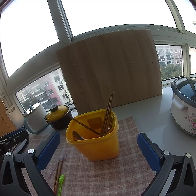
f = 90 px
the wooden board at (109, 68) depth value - 45.8 cm
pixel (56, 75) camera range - 58.8 cm
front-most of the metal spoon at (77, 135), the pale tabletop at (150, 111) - the metal spoon
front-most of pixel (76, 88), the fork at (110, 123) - the fork at (110, 123)
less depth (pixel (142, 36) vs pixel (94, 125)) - pixel (94, 125)
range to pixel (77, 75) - 47.4 cm
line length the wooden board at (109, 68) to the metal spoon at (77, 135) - 35.4 cm
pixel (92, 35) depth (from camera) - 45.4 cm
